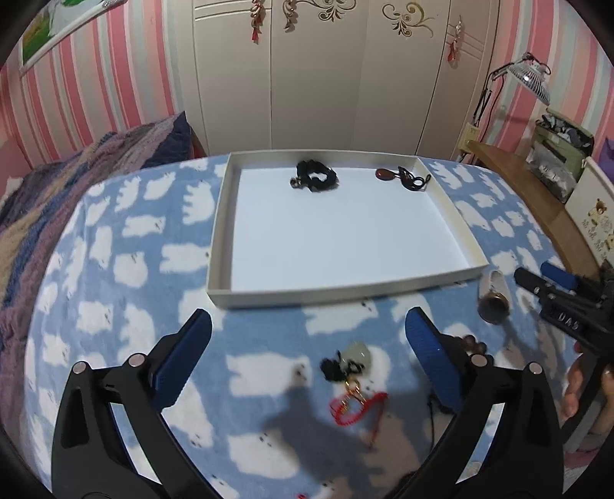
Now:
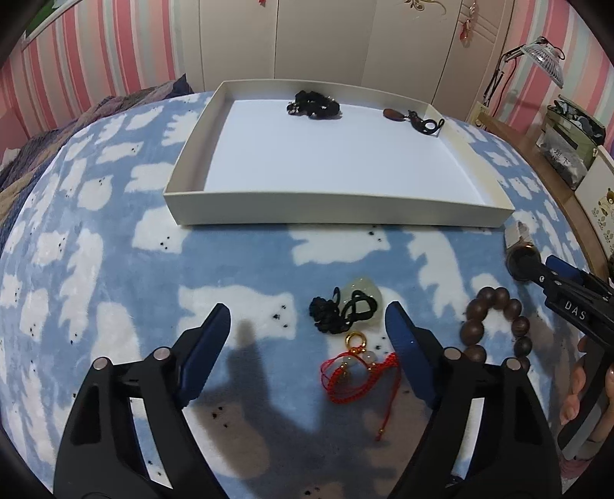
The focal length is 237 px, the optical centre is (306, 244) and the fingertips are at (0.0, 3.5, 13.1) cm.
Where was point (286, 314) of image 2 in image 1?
[305, 371]
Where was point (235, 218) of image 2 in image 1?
[261, 304]
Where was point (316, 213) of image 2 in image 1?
[322, 297]
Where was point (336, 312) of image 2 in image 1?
[338, 368]
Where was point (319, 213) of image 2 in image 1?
[324, 297]
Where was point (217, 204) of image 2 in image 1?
[248, 297]
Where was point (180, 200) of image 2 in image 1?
[220, 296]
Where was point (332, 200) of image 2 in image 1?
[334, 290]
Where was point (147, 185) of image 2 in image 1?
[180, 266]
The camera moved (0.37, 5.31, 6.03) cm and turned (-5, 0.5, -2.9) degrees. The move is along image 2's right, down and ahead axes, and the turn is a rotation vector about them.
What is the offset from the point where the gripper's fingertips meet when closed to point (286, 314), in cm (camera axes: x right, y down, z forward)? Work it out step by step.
In image 1: (305, 371)
Lens distortion: too large to triangulate
Depth: about 13.8 cm
Right of the camera = (x - centre x) * depth / focal length = (286 - 306) * 13.8 / 237 = -1.2 cm
Down from the camera = (y - centre y) * depth / focal length = (314 - 244) * 13.8 / 237 = 4.1 cm
Offset = (right, down, depth) - fingertips = (-1.2, 4.1, 13.8) - (0.0, 3.5, 13.1) = (-1.2, 0.6, 0.7) cm
Would the fingertips close on that exact spot? maybe
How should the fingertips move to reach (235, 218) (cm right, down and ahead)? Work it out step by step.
In image 1: (261, 304)
Lens distortion: small
With the camera's turn undone = (261, 304) rotated by (5, -0.5, 2.9) degrees = (257, 280)
Parallax in y = 280 - 218 = 62 px
Pixels from centre = 280 - 244 = 36 px
Depth = (focal length * move down - pixels from centre * move ahead) / parallax = (237 * 5.31 - 36 * 6.03) / 62 = (1258.47 - 217.08) / 62 = 1041.39 / 62 = 16.8 cm
Right of the camera: about -5.3 cm
Down from the camera: about -1.9 cm
Offset = (right, down, depth) - fingertips = (-5.3, -1.9, 16.8) - (0.0, 3.5, 13.1) = (-5.3, -5.4, 3.7) cm
Would the fingertips close on that exact spot? no
